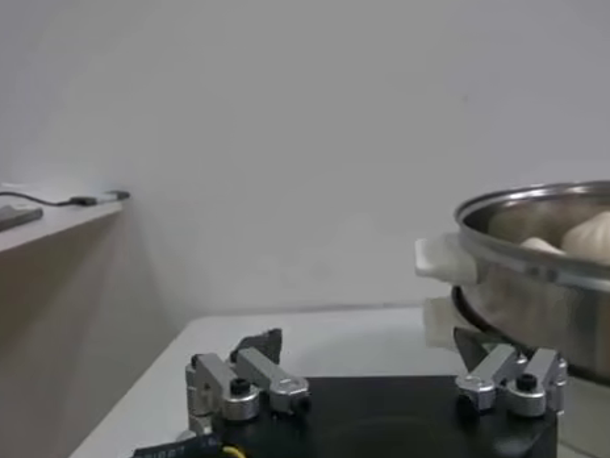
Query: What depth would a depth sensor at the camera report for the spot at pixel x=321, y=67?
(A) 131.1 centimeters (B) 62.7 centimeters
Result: B
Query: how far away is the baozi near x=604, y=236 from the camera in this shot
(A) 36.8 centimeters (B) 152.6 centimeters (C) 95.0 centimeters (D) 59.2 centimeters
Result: A
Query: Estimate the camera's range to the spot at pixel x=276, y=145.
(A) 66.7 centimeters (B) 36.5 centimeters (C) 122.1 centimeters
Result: A
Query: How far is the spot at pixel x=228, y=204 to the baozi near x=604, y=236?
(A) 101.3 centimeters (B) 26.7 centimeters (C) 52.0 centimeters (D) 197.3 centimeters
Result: C
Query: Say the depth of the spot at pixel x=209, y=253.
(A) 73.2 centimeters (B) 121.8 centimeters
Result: A
